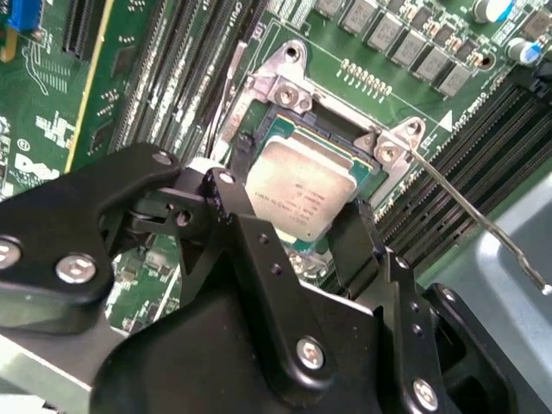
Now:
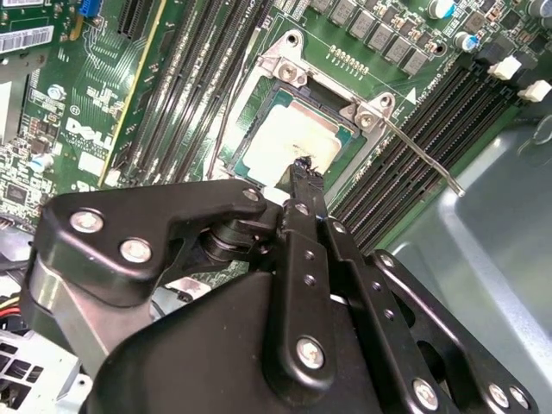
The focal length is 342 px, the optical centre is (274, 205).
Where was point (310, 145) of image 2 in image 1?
[318, 184]
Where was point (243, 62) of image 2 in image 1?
[227, 83]
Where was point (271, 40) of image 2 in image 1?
[264, 54]
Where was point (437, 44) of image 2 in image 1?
[483, 55]
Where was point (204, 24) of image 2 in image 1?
[176, 36]
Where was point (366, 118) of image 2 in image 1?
[388, 151]
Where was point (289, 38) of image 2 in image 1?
[288, 51]
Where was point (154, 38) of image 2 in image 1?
[101, 59]
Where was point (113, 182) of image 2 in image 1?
hidden
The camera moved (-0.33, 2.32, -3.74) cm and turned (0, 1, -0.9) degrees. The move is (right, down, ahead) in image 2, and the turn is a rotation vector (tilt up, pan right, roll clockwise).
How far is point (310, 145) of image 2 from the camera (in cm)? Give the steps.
Same point in image 1: (318, 184)
Lens distortion: small
With the camera's turn undone = (318, 184) rotated by (0, -1, 0.9) degrees = (312, 185)
Shift in y = 185 - 145 = 40 px
Pixels from centre = 185 - 205 = -20 px
Depth = (focal length × move down - pixels from centre × move ahead) / shift = (342 × 2.32 - (-20) × (-3.74)) / 40 = (793.44 - 74.8) / 40 = 718.64 / 40 = 18.0 cm
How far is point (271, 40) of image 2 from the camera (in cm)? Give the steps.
Same point in image 1: (264, 54)
Lens distortion: small
With the camera's turn undone = (264, 54) rotated by (0, -1, 0.9) degrees = (260, 54)
Shift in y = 54 - 40 = 14 px
Pixels from centre = 54 - 205 = -151 px
Depth = (focal length × move down - pixels from centre × move ahead) / shift = (342 × 2.32 - (-151) × (-3.74)) / 14 = (793.44 - 564.74) / 14 = 228.7 / 14 = 16.3 cm
